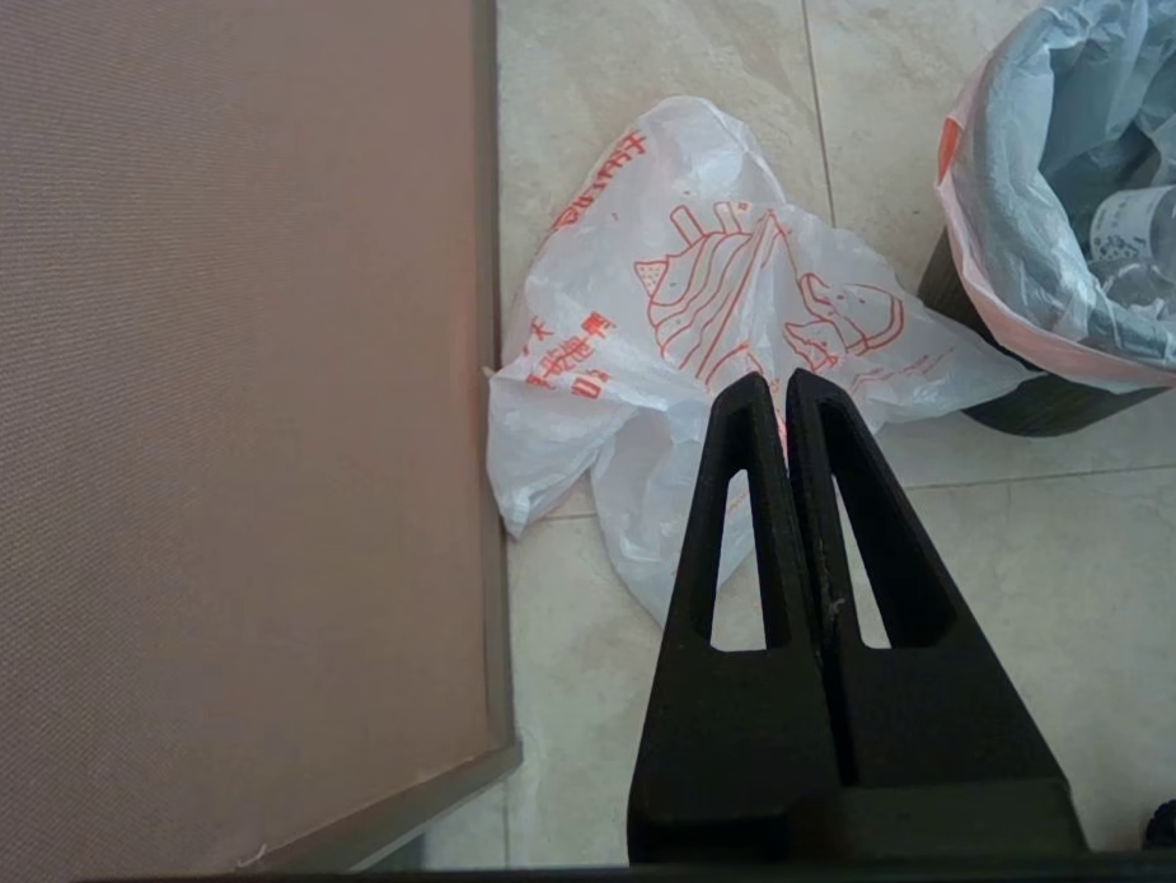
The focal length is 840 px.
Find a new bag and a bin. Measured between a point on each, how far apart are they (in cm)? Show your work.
New bag: pixel (685, 299), depth ≈ 66.4 cm
Bin: pixel (1029, 405), depth ≈ 63.8 cm
Difference across the image ≈ 27.6 cm
Depth difference = 66.4 - 63.8 = 2.6 cm
Distance = sqrt(difference across the image^2 + depth difference^2) = sqrt(27.6^2 + 2.6^2) = 27.7 cm
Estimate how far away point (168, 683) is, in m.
0.29
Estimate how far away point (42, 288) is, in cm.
25.5
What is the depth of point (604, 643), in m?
0.66
